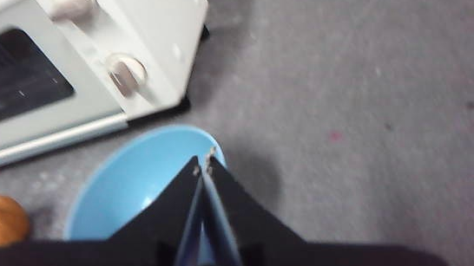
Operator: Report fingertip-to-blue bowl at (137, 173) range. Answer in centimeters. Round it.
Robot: About 20 cm
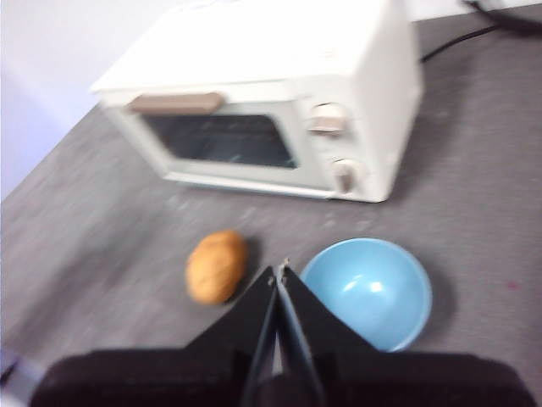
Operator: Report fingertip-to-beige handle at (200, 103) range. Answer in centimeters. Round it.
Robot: About 30 cm
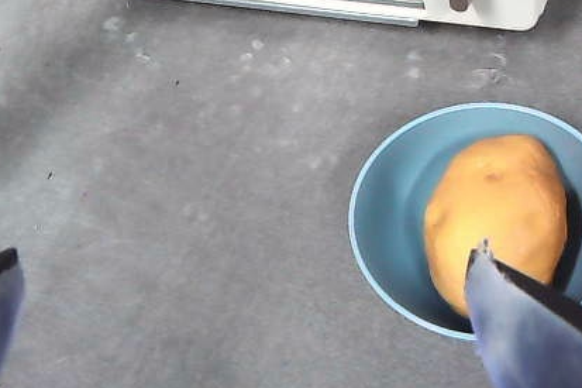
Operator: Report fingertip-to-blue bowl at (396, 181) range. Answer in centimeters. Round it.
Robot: About 23 cm
